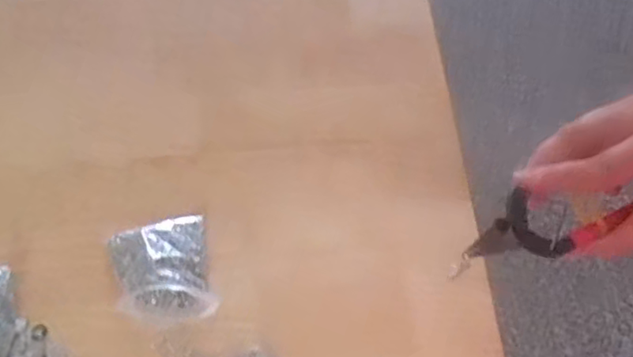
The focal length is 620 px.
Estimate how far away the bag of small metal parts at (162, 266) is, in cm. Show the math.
Edges: (110, 263), (208, 263)
Actual span ~ 8.8 cm
Apparent span = 208 - 110 = 98 px
Distance = focal length * actual span / apparent span = 620 * 8.8 / 98 = 55.7 cm
